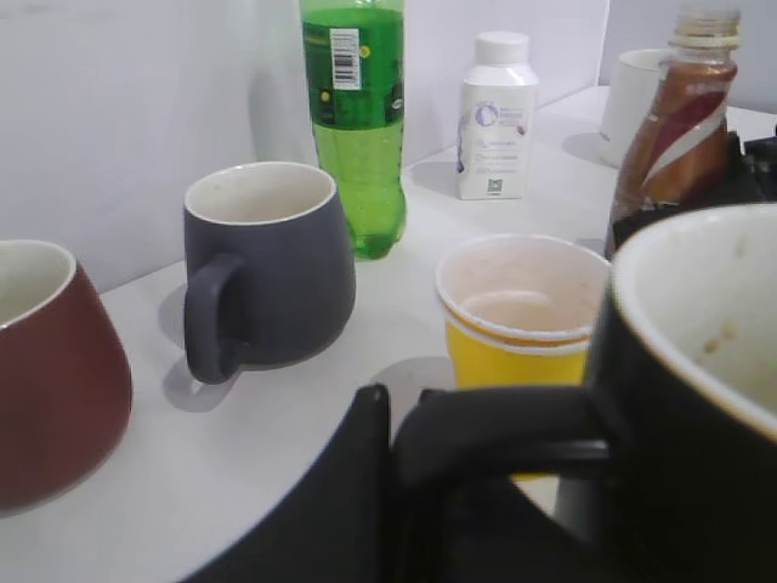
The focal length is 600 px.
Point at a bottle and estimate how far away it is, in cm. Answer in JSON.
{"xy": [355, 37], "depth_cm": 34.4}
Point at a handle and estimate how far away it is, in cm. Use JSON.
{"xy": [214, 355], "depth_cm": 27.2}
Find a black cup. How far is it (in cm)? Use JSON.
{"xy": [662, 448], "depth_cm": 7.3}
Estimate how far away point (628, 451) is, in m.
0.076
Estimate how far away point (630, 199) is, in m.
0.368
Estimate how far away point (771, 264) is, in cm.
11.3
